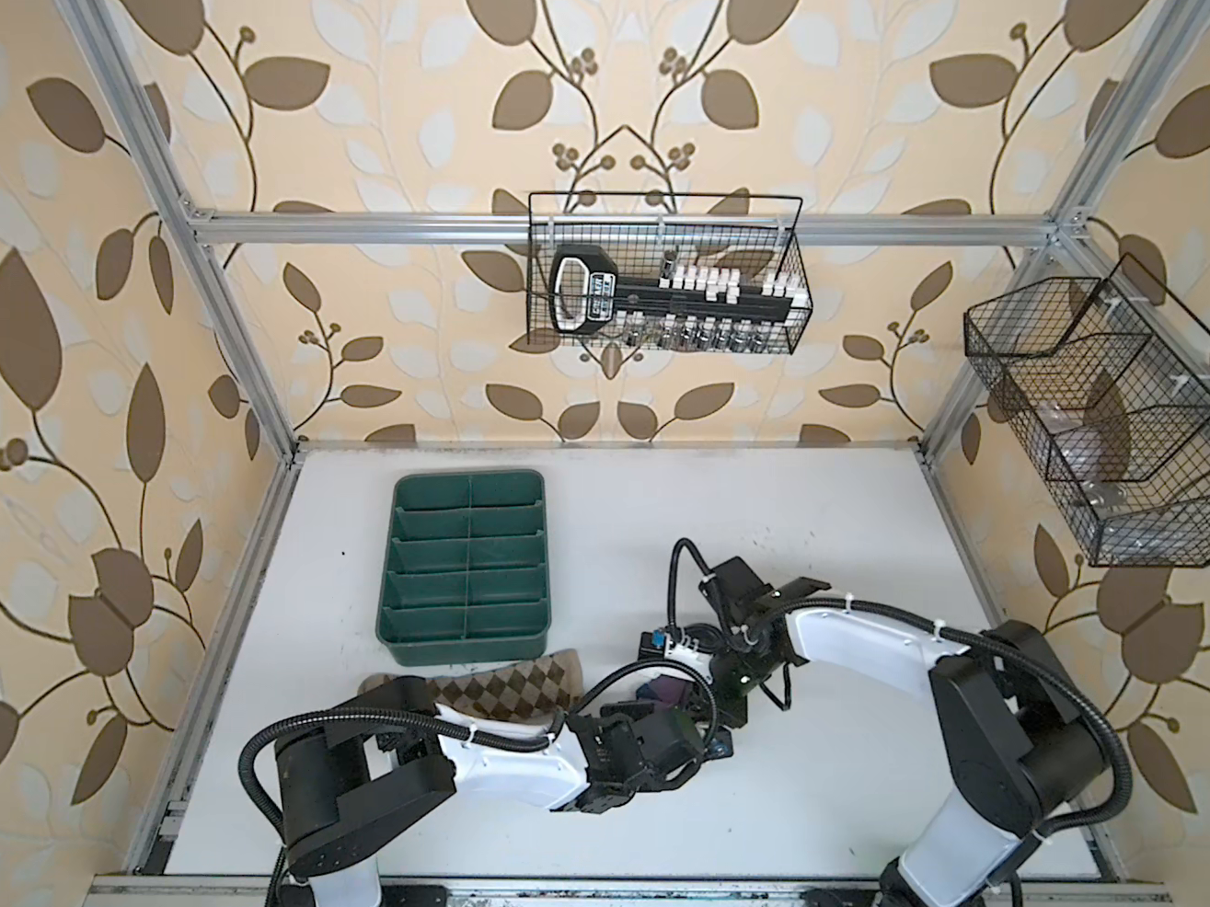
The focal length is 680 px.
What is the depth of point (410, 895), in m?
0.76
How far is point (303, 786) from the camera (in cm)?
46.5
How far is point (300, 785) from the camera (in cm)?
46.7
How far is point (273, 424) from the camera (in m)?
1.20
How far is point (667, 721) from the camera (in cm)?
66.2
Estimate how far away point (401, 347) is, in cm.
110.0
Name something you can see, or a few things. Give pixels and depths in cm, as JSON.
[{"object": "green plastic divided tray", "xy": [465, 578], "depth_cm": 97.2}, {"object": "black white tool in basket", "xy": [708, 307], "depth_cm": 84.2}]
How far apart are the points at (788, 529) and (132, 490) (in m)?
0.95
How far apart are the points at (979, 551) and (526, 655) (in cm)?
78.9
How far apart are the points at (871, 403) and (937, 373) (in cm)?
10.9
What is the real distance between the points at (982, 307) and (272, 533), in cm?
109.3
